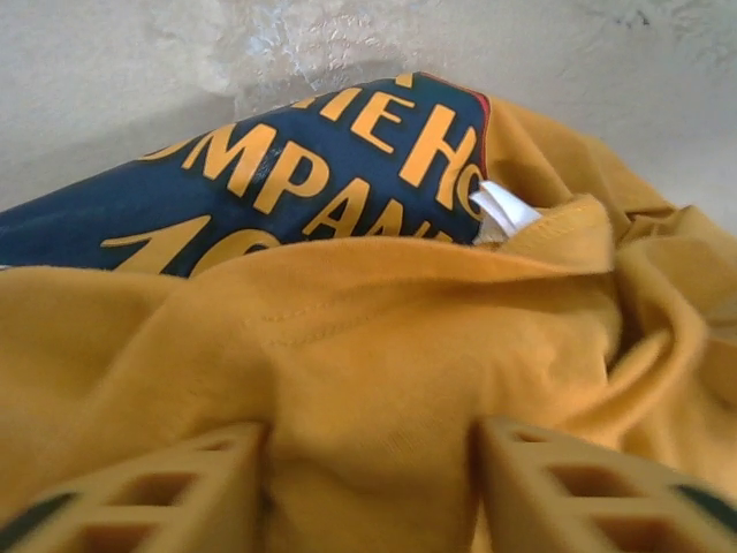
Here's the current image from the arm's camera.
The distance between the lens and the white tag at pixel (503,211) is 13.2 cm.
The real-world distance between the point at (278,205) and the point at (643,126) is approximately 23.2 cm.
Looking through the camera, the shirt at pixel (380,346) is about 9.3 cm away.
In camera coordinates, the point at (561,39) has a depth of 22.9 cm.
